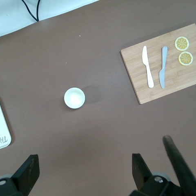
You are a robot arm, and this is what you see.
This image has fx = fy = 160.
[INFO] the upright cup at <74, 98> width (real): 7.8 centimeters
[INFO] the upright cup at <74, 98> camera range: 59.0 centimeters
